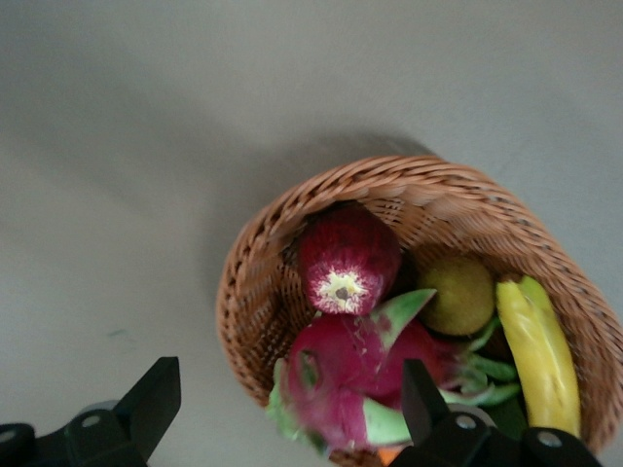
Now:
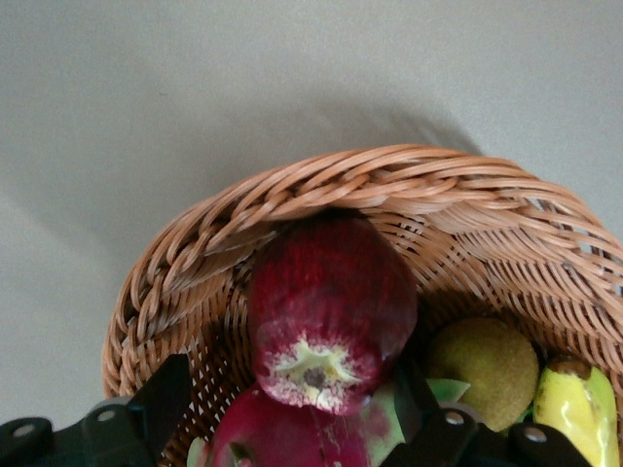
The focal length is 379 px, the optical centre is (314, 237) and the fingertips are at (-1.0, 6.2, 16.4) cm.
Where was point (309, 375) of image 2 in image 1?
[338, 292]
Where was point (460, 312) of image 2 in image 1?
[438, 257]
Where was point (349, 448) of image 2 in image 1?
[370, 340]
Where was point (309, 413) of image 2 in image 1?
[343, 326]
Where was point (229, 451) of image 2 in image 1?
[300, 354]
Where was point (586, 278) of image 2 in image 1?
[496, 217]
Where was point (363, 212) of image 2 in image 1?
[360, 201]
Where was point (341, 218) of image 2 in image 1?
[345, 206]
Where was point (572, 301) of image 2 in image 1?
[500, 234]
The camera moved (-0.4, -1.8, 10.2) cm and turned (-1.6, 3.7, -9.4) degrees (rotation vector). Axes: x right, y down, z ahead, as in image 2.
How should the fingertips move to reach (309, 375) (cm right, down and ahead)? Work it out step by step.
Same point in image 1: (338, 292)
Lens distortion: small
Corrected for the turn = (338, 292) rotated by (1.6, -3.7, 9.4) degrees = (305, 282)
Shift in y = 282 - 375 = -93 px
Pixels from centre = 282 - 237 = 45 px
Depth = (focal length * move down - pixels from centre * move ahead) / shift = (379 * (-1.8) - 45 * 10.2) / (-93) = (-682.2 - 459) / (-93) = -1141.2 / (-93) = 12.3 cm
Right of the camera = (x - centre x) * depth / focal length = (309 - 314) * 12.3 / 379 = -0.2 cm
Down from the camera = (y - centre y) * depth / focal length = (375 - 237) * 12.3 / 379 = 4.5 cm
From the fingertips = (right, down, depth) - fingertips = (-0.2, 4.5, 12.3) - (-1.0, 6.2, 16.4) = (0.8, -1.7, -4.1) cm
Would closing now pinch that exact spot? no
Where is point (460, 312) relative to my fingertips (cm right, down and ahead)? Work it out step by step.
Same point in image 1: (438, 257)
Lens distortion: small
Corrected for the turn = (438, 257) rotated by (1.6, -3.7, 9.4) degrees = (407, 264)
Shift in x = 407 - 460 = -53 px
Pixels from centre = 407 - 314 = 93 px
Depth = (focal length * move right - pixels from centre * move ahead) / shift = (379 * (-0.4) - 93 * 10.2) / (-53) = (-151.6 - 948.6) / (-53) = -1100.2 / (-53) = 20.8 cm
Right of the camera = (x - centre x) * depth / focal length = (460 - 314) * 20.8 / 379 = 8.0 cm
Down from the camera = (y - centre y) * depth / focal length = (312 - 237) * 20.8 / 379 = 4.1 cm
From the fingertips = (right, down, depth) - fingertips = (8.0, 4.1, 20.8) - (-1.0, 6.2, 16.4) = (9.0, -2.1, 4.4) cm
Would closing now pinch that exact spot? no
